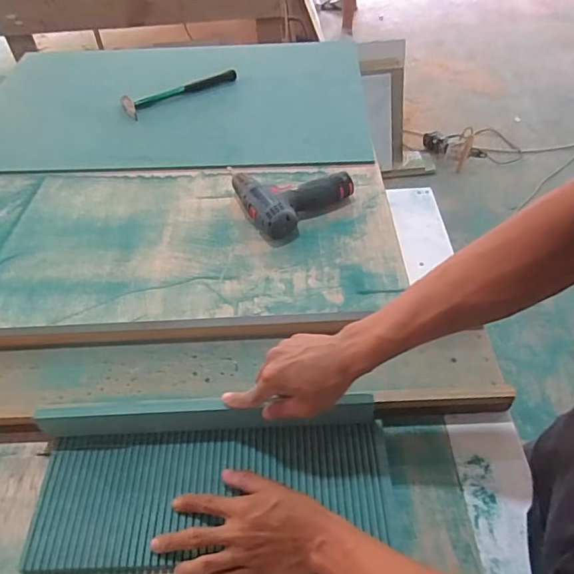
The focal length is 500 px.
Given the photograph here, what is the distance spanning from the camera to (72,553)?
525 mm

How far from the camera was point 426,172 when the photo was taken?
2187mm

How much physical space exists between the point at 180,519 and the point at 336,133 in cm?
154.0

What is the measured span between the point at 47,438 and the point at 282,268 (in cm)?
40.5

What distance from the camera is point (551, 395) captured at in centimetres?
152.5

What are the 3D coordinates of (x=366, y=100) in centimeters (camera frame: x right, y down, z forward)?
(29.8, -69.8, 187.1)

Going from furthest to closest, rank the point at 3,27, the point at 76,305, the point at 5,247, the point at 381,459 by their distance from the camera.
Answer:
1. the point at 3,27
2. the point at 5,247
3. the point at 76,305
4. the point at 381,459

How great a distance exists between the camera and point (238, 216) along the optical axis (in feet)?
2.94

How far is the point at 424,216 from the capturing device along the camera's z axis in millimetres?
863

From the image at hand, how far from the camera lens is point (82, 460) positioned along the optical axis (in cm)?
59.4

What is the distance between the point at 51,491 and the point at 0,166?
716 mm

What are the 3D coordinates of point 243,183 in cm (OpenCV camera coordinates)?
(-7.7, -18.2, 87.6)

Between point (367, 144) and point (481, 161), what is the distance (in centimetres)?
55.0

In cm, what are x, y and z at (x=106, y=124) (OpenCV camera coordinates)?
(-39.4, -35.4, 108.8)

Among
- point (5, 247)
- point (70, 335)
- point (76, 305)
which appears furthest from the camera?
point (5, 247)

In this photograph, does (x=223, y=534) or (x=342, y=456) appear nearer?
(x=223, y=534)

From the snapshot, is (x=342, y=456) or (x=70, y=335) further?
(x=70, y=335)

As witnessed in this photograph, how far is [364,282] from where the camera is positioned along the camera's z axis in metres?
0.77

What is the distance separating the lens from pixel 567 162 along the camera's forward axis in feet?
7.19

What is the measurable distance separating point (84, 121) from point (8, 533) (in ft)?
2.81

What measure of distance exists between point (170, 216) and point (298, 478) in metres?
0.52

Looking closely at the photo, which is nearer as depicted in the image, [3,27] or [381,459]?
[381,459]

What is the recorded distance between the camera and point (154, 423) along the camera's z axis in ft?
2.02
